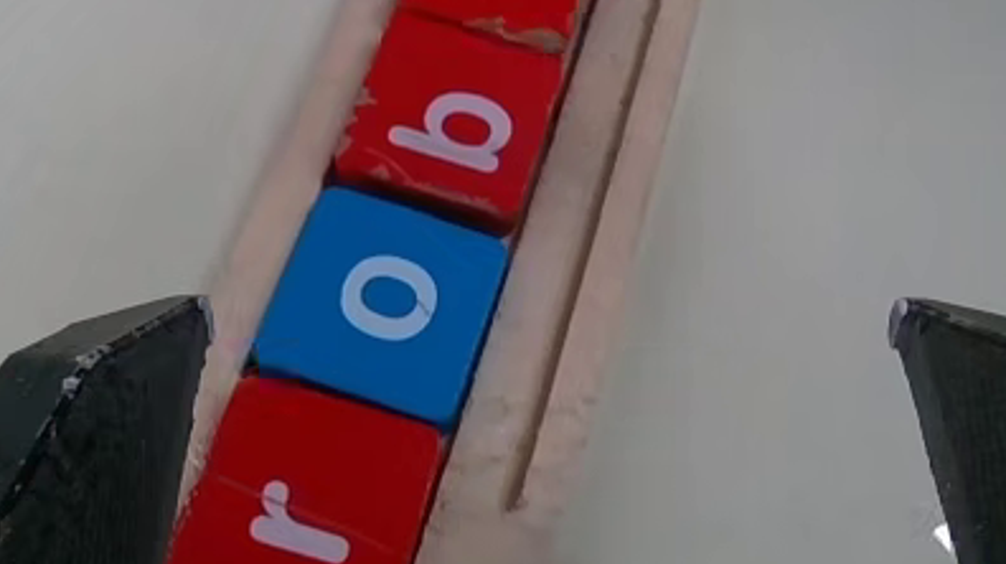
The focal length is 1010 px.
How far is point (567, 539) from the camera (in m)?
0.14
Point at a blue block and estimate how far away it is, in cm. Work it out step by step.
Pixel: (379, 308)
Edge pixels: (282, 272), (483, 336)
Apparent span = √((483 − 282)² + (336 − 272)²) = 211 px
Physical span ≈ 3.1 cm
Depth = focal length × physical span / apparent span = 1010 × 3.1 / 211 = 14.8 cm
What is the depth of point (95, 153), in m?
0.17
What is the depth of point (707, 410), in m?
0.15
